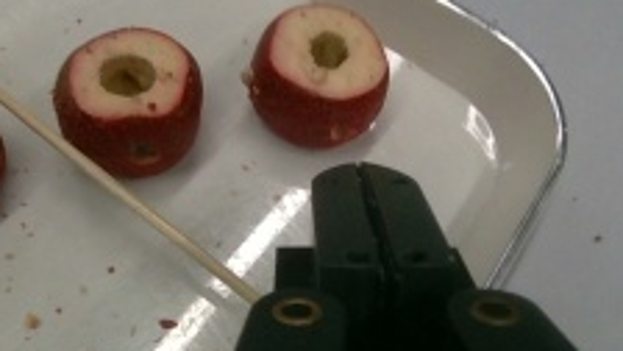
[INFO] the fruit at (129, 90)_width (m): 0.03
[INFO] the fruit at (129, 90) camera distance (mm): 126
